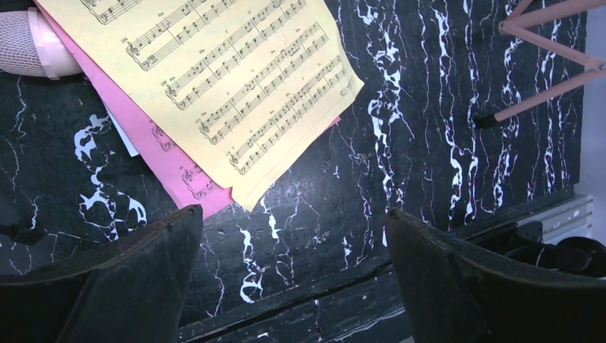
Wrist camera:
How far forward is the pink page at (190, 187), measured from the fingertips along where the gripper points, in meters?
0.090 meters
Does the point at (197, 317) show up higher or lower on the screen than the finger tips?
lower
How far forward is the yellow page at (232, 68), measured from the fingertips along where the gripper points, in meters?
0.178 meters
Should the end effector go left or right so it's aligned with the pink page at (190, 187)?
left
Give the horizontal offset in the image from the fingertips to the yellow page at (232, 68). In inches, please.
left 2.3 inches
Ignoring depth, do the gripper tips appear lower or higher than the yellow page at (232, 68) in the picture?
lower
